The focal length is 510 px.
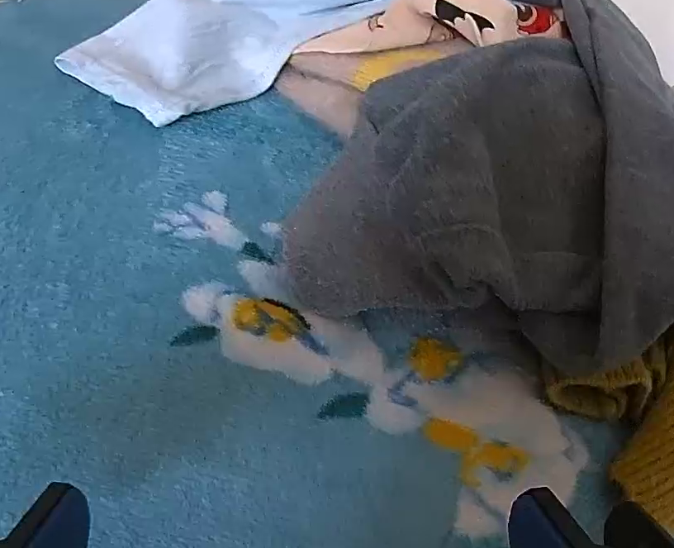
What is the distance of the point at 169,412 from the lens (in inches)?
5.50

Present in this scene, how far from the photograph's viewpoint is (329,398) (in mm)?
164

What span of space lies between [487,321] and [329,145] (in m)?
0.12

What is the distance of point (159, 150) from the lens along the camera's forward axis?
20.8cm

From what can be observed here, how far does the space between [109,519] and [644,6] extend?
5.659 ft

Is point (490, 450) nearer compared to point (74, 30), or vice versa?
point (490, 450)

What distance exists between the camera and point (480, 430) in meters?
0.18

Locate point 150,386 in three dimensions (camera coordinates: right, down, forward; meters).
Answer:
(-0.056, 0.033, 0.143)

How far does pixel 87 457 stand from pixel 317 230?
11.5 cm

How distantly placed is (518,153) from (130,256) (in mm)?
148

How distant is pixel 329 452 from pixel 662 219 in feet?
0.51

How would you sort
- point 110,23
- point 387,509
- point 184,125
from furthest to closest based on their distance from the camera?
1. point 110,23
2. point 184,125
3. point 387,509

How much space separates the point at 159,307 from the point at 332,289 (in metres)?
0.06

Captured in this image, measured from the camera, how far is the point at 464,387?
0.624 ft

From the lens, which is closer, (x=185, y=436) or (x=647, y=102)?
(x=185, y=436)

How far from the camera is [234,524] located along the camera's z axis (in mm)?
126

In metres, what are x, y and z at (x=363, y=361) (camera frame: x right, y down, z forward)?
(0.009, 0.031, 0.179)

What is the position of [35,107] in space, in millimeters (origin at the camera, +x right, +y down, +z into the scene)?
(-136, -82, 198)

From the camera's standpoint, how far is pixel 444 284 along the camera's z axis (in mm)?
179

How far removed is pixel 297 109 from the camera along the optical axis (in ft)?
0.86

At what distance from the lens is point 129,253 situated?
16.9 cm

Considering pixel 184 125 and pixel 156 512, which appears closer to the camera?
pixel 156 512

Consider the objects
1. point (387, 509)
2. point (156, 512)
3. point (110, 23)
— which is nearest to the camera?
point (156, 512)
